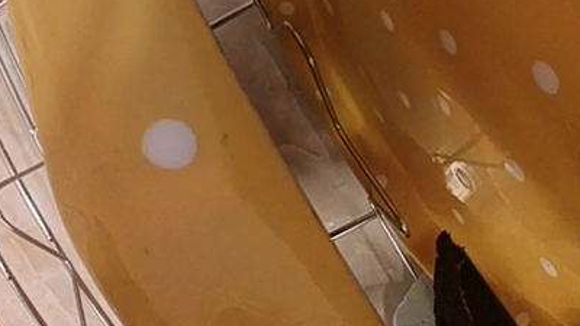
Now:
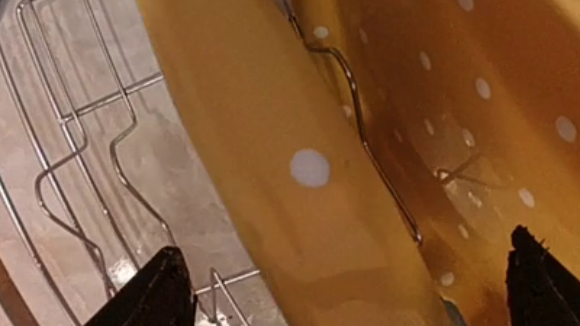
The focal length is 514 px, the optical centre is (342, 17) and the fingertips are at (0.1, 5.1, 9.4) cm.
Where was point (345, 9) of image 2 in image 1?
out of view
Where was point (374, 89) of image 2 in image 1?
[352, 65]
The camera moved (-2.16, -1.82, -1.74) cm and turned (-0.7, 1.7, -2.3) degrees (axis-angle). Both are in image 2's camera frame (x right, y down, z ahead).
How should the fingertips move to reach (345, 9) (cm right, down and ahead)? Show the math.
Match in image 1: out of view, so can't triangulate
Estimated depth ≈ 20.8 cm
Right of the camera = (x − centre x) × depth / focal length = (345 − 342) × 20.8 / 514 = 0.1 cm
Down from the camera = (y − centre y) × depth / focal length = (9 − 17) × 20.8 / 514 = -0.3 cm
From the fingertips = (right, down, depth) − fingertips = (0.1, -0.3, 20.8) − (0.1, 5.1, 9.4) = (0.0, -5.4, 11.4) cm
Is that point where the fingertips would close? no
